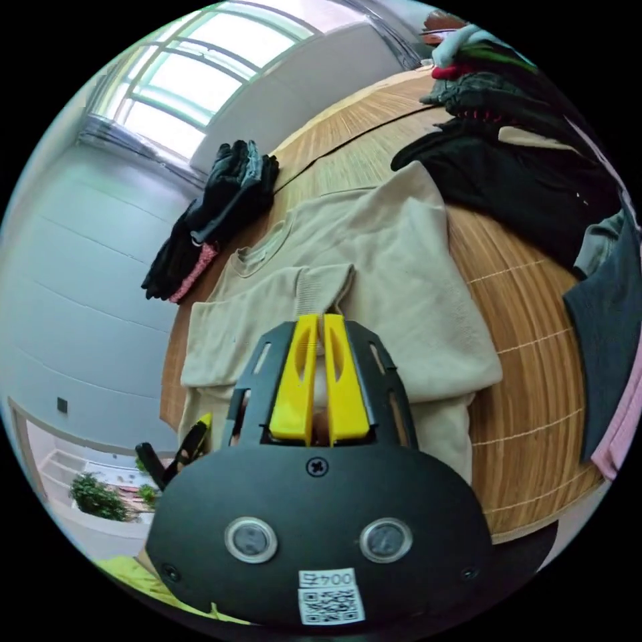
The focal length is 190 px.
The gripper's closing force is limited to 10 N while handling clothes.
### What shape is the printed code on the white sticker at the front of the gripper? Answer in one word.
Square

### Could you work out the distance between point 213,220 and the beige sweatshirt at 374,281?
50cm.

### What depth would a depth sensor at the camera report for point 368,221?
18cm.

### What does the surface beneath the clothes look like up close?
It has a streaky wood-like grain crossed by thin pale lines.

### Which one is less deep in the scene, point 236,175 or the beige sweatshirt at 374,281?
The beige sweatshirt at 374,281.

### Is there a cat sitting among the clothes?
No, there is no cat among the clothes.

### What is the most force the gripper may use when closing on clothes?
The gripper may use at most 10 N.

